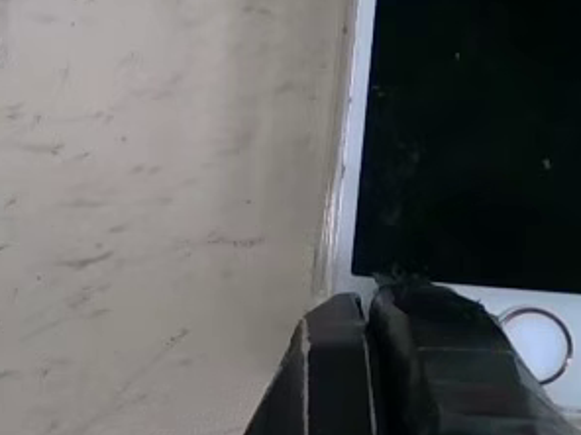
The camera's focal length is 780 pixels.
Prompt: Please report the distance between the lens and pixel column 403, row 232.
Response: 10.4 centimetres

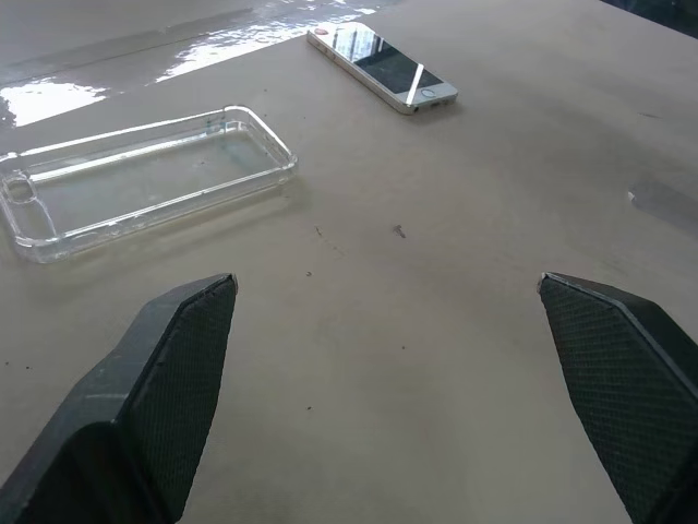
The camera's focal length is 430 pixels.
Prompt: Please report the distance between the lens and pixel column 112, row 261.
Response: 17.1 centimetres

